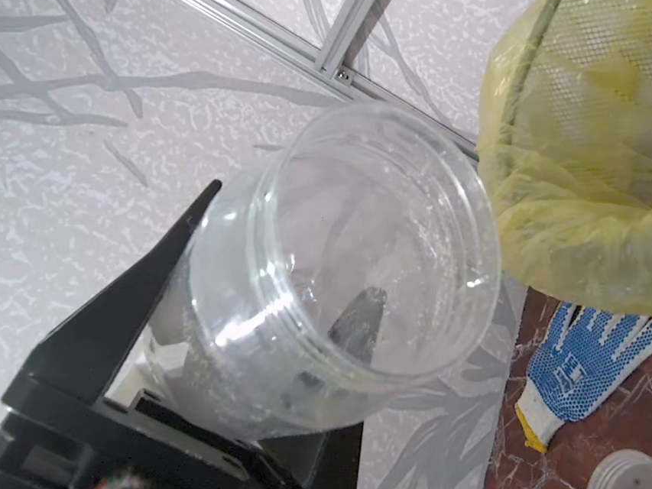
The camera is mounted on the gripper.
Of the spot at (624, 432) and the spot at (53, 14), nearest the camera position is the spot at (624, 432).
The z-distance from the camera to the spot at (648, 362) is 47.4 cm.
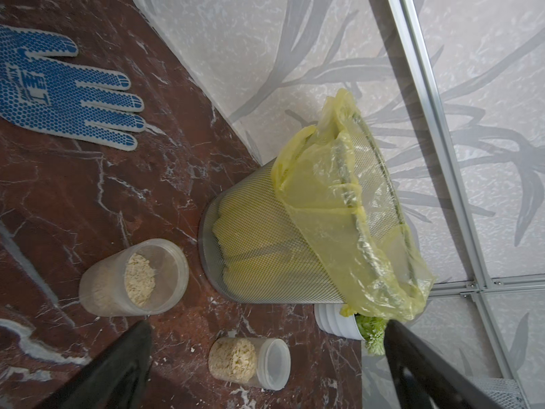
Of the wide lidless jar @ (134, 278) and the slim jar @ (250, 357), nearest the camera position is the wide lidless jar.
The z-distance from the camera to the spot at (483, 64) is 40.6 cm.
